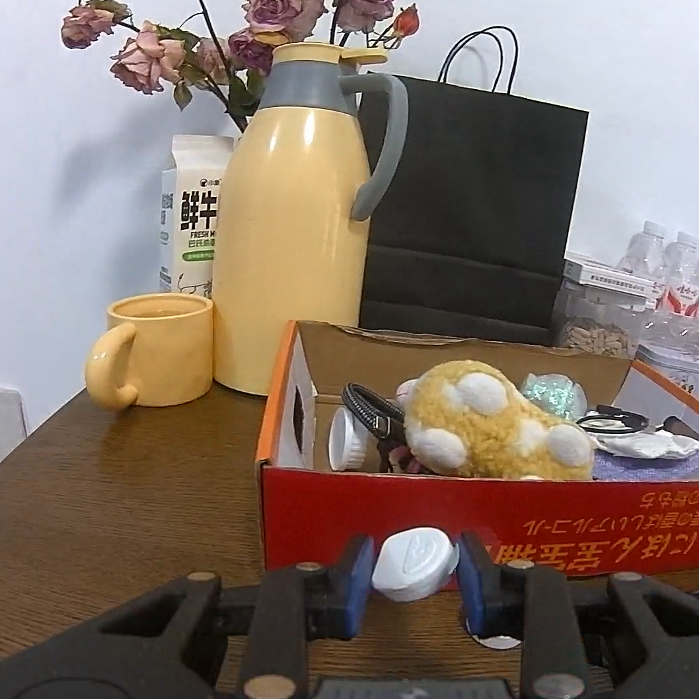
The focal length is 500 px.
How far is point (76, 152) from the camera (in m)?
0.516
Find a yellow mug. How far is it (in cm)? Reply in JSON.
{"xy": [152, 359], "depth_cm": 35.2}
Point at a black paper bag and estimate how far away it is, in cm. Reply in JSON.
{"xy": [472, 218], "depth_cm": 50.9}
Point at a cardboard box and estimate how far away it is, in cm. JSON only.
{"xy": [582, 528], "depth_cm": 23.0}
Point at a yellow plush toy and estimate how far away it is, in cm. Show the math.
Pixel: (468, 421)
Edge pixels: (405, 415), (573, 424)
Size in the image = √((573 - 405)² + (424 - 415)²) = 168 px
Real size ≈ 8.5 cm
Depth = focal length × real size / size in the image = 500 × 8.5 / 168 = 25.3 cm
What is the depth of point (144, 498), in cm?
26.5
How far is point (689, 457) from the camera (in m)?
0.294
